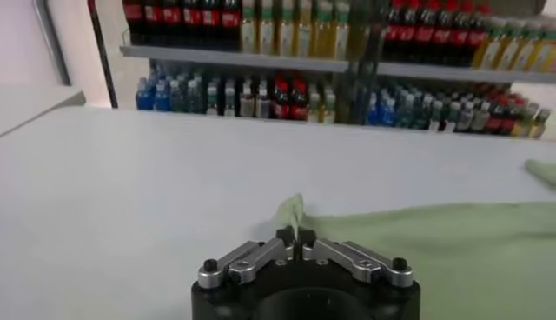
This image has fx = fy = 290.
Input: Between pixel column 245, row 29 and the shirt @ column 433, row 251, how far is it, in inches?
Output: 41.9 in.
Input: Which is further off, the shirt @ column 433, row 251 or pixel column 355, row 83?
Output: Pixel column 355, row 83.
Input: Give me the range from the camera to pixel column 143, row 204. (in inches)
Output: 9.5 in.
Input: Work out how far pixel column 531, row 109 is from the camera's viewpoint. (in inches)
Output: 49.9 in.
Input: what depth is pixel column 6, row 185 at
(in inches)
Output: 9.7 in.
